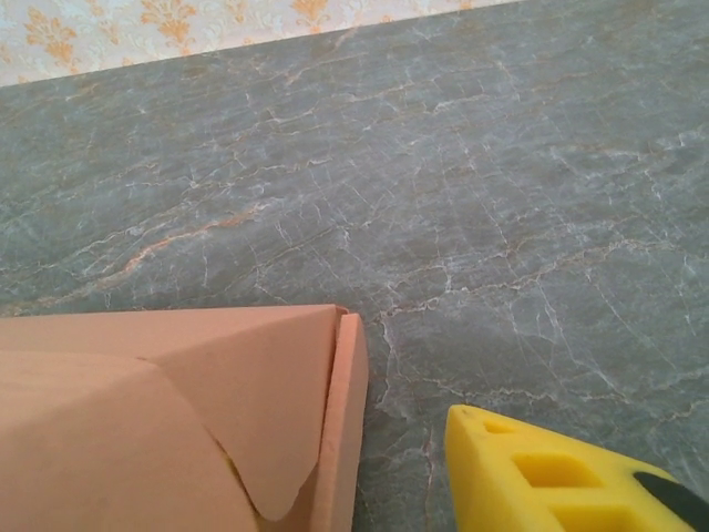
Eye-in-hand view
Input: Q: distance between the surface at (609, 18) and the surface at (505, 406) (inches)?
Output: Approx. 12.7 inches
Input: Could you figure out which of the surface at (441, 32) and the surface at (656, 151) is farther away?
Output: The surface at (441, 32)
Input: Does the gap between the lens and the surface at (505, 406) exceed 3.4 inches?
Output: Yep
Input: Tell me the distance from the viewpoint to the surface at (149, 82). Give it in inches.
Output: Approx. 16.4 inches
